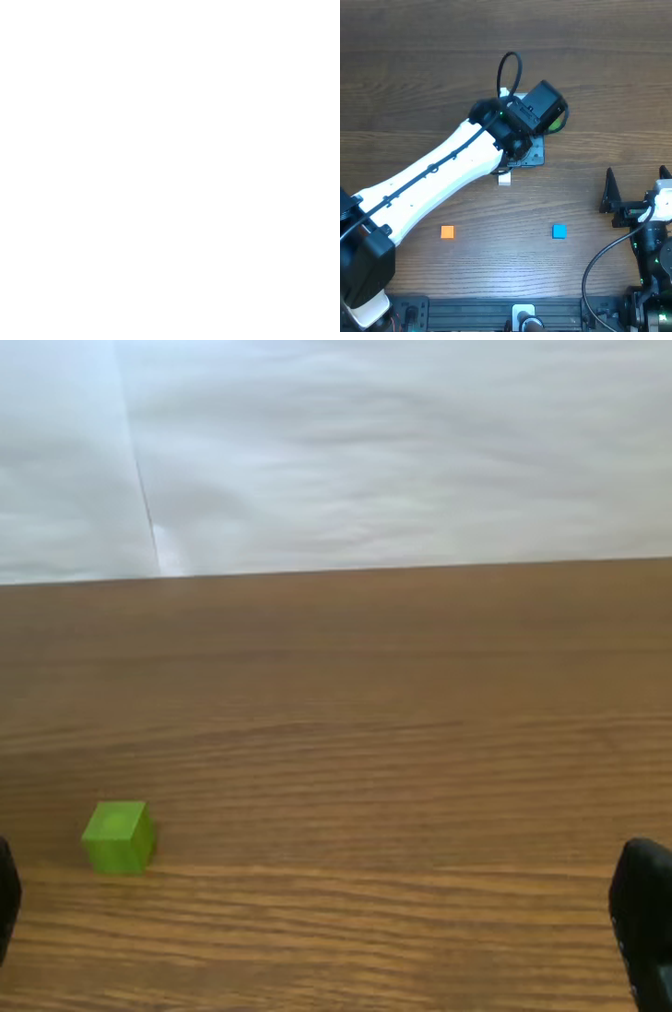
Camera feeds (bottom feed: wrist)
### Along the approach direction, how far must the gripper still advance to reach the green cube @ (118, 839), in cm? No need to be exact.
14 cm

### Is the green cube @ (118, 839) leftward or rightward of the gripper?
left

